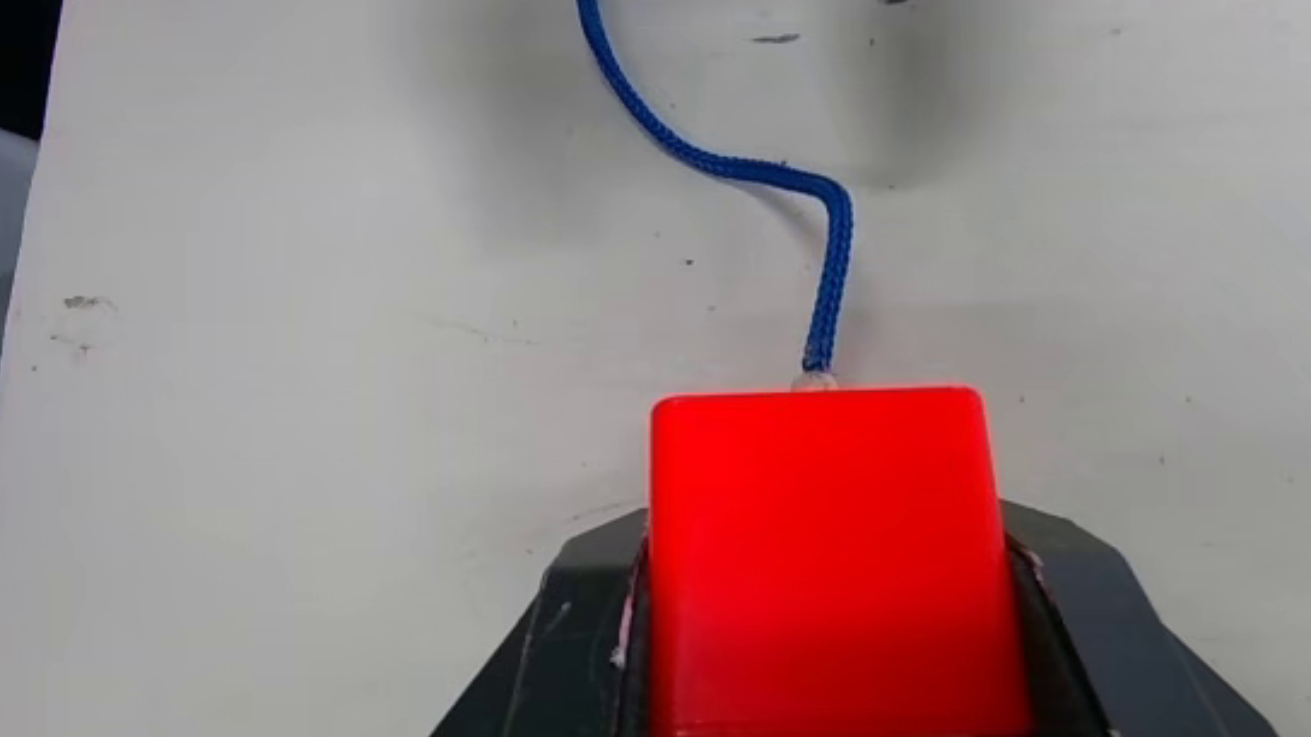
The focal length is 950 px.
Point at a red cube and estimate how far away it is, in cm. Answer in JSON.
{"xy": [832, 559], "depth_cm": 7.5}
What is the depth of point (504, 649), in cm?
7.1
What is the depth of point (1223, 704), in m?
0.06
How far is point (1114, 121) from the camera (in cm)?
12.6
